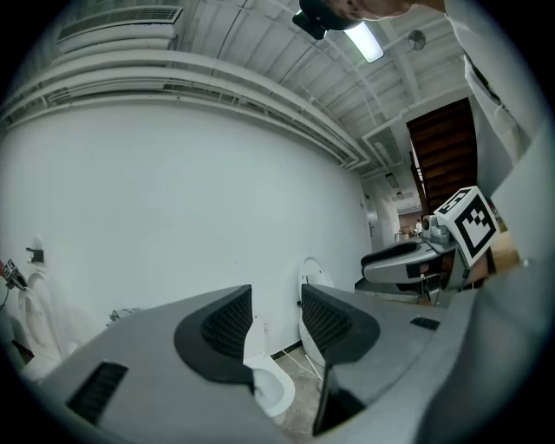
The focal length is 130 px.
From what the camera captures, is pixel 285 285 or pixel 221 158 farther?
pixel 285 285

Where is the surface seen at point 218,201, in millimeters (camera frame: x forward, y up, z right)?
(972, 155, -454)

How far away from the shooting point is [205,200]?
3.021 ft

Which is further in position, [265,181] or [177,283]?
[265,181]

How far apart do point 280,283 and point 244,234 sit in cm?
55.8

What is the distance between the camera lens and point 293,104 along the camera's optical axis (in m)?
1.174

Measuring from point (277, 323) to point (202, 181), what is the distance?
139.3 centimetres

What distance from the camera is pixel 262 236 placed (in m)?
1.129

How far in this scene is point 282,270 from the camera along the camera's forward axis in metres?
1.173

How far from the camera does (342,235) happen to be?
1.849m

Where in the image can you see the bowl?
(270,388)

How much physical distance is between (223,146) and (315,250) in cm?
144.6

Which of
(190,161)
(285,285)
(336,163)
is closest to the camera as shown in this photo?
(190,161)

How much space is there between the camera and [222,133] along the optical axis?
1.081m

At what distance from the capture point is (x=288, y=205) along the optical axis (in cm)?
135.8

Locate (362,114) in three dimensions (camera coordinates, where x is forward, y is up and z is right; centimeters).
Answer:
(141.2, 160.5, 129.4)

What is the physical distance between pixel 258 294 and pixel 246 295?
3.544 feet

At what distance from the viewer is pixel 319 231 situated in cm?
155.7
